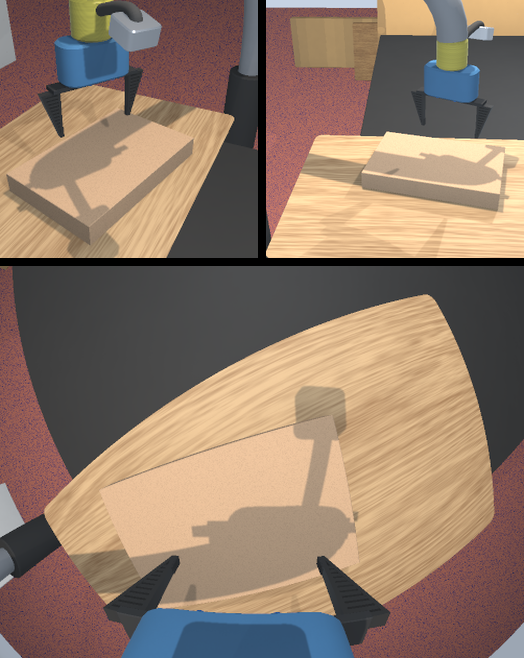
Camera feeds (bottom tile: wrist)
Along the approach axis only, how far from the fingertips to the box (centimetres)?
6.4 cm
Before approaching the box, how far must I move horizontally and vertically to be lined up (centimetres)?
0.9 cm to the left / 1.2 cm up
